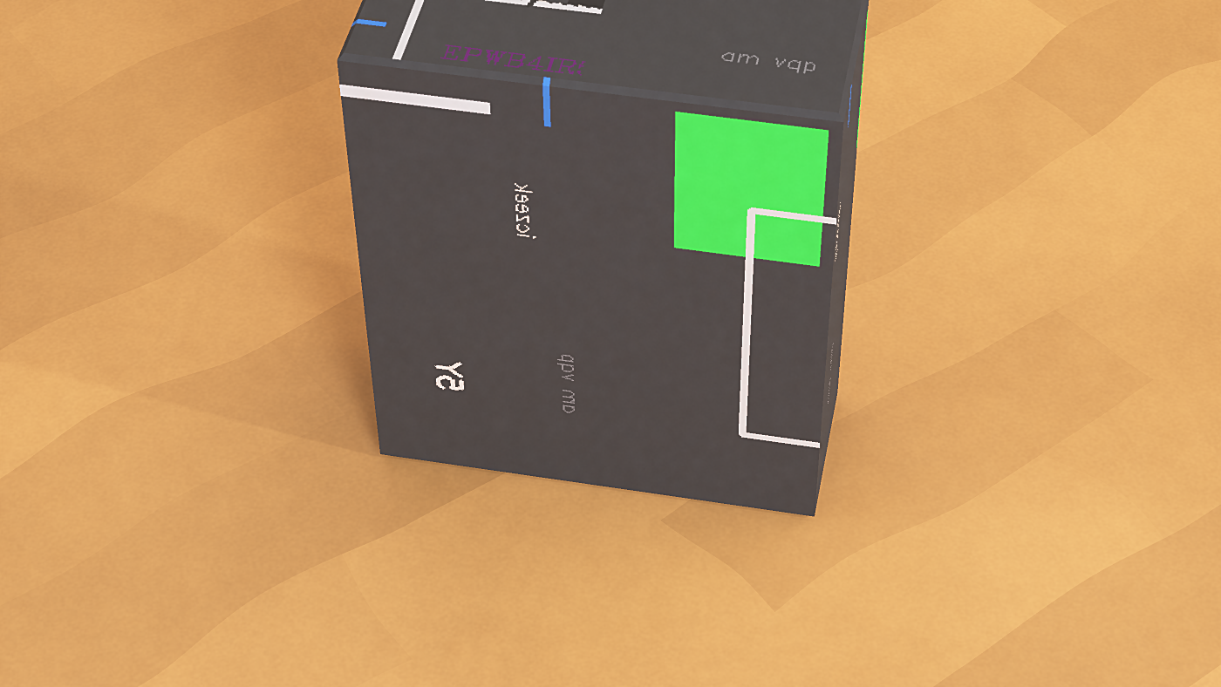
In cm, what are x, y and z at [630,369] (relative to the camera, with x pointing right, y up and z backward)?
(0.3, -0.4, -37.5)

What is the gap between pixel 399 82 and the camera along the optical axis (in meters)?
0.344

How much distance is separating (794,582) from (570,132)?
8.1 centimetres

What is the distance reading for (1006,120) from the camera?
1.492 ft

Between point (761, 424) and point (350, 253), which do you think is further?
point (350, 253)

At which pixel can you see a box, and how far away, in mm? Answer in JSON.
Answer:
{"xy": [608, 235], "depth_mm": 357}

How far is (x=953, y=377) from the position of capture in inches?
16.20

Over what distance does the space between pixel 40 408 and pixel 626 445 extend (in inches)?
3.75

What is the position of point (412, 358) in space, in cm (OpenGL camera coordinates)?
(-2.9, -0.2, -38.3)

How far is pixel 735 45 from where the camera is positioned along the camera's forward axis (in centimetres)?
34.3

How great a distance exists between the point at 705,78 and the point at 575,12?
22 millimetres

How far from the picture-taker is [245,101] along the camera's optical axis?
460 mm

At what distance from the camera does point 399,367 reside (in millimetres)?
385

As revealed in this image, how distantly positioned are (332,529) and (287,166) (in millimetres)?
83

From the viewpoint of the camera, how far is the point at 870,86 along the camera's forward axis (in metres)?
0.461

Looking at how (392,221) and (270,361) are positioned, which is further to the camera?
(270,361)

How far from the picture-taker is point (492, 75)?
13.40 inches

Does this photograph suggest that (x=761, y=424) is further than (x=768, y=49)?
Yes
